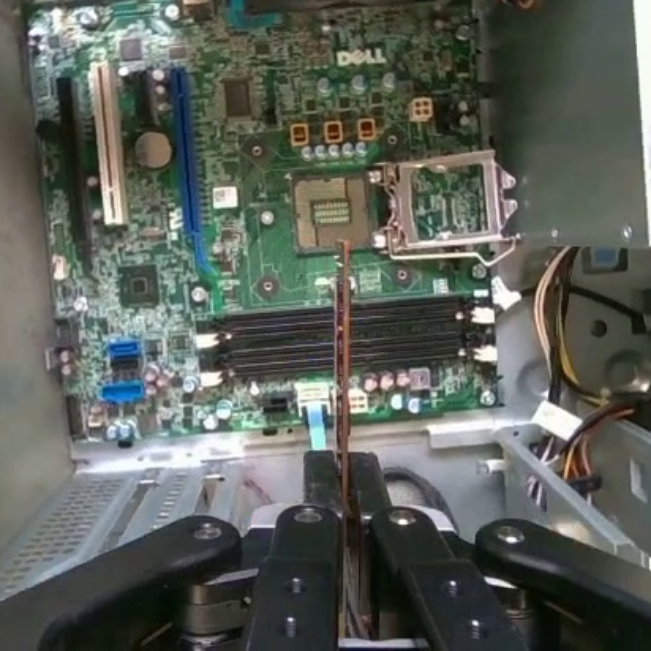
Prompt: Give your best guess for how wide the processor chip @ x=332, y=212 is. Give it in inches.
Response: It measures about 1.6 in.

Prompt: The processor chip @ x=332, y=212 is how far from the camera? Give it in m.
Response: Estimated at 0.346 m.

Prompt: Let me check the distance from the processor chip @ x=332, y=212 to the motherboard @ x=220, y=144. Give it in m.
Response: Roughly 0.072 m in a straight line.

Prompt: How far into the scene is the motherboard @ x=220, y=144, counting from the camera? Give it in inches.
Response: Depth: 13.6 in.

